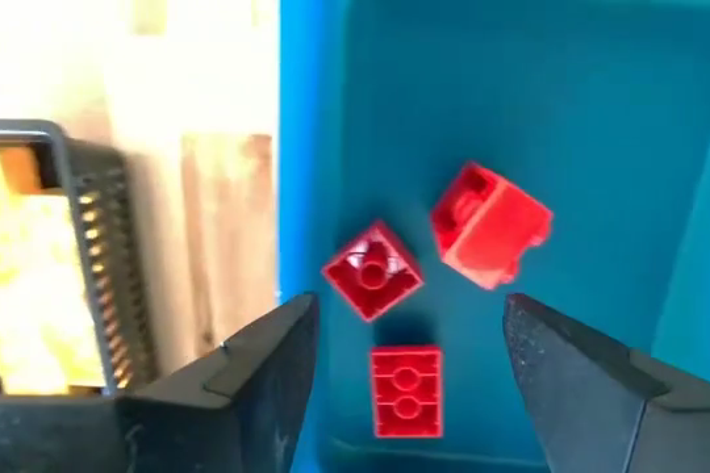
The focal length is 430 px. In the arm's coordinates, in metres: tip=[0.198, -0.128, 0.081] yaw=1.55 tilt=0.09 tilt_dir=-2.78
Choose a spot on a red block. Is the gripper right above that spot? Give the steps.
Red block: at (489, 221)
Spot straight below the gripper: (409, 227)
Error right in the picture ≈ 0.024 m
Error up in the picture ≈ 0.018 m
Picture right, in the arm's axes = (cos(yaw), sin(yaw)) = (cos(1.55), sin(1.55)) = (0.021, 1.000)
Picture up, in the arm's axes = (-sin(yaw), cos(yaw)) = (-1.000, 0.021)
Move = error right × picture right + error up × picture up = 0.024 × (0.021, 1.000) + 0.018 × (-1.000, 0.021) = (-0.017, 0.024) m
Goal = tip + move = (0.198, -0.128) + (-0.017, 0.024) = (0.181, -0.104) m
Length of the move = √((-0.017)² + 0.024²) = 0.029 m
Lined up (within 0.02 m)? 0.029 ≥ 0.02, so no
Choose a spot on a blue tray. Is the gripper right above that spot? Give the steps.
Blue tray: at (618, 100)
Spot straight below the gripper: (409, 227)
Error right in the picture ≈ 0.091 m
Error up in the picture ≈ 0.057 m
Picture right, in the arm's axes = (cos(yaw), sin(yaw)) = (cos(1.55), sin(1.55)) = (0.021, 1.000)
Picture up, in the arm's axes = (-sin(yaw), cos(yaw)) = (-1.000, 0.021)
Move = error right × picture right + error up × picture up = 0.091 × (0.021, 1.000) + 0.057 × (-1.000, 0.021) = (-0.055, 0.092) m
Goal = tip + move = (0.198, -0.128) + (-0.055, 0.092) = (0.143, -0.036) m
Length of the move = √((-0.055)² + 0.092²) = 0.107 m
Lined up (within 0.02 m)? 0.107 ≥ 0.02, so no
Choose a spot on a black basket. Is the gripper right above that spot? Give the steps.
Black basket: at (80, 166)
Spot straight below the gripper: (409, 227)
Error right in the picture ≈ -0.124 m
Error up in the picture ≈ 0.033 m
Picture right, in the arm's axes = (cos(yaw), sin(yaw)) = (cos(1.55), sin(1.55)) = (0.021, 1.000)
Picture up, in the arm's axes = (-sin(yaw), cos(yaw)) = (-1.000, 0.021)
Move = error right × picture right + error up × picture up = -0.124 × (0.021, 1.000) + 0.033 × (-1.000, 0.021) = (-0.036, -0.123) m
Goal = tip + move = (0.198, -0.128) + (-0.036, -0.123) = (0.162, -0.251) m
Length of the move = √((-0.036)² + (-0.123)²) = 0.128 m
Lined up (within 0.02 m)? 0.128 ≥ 0.02, so no
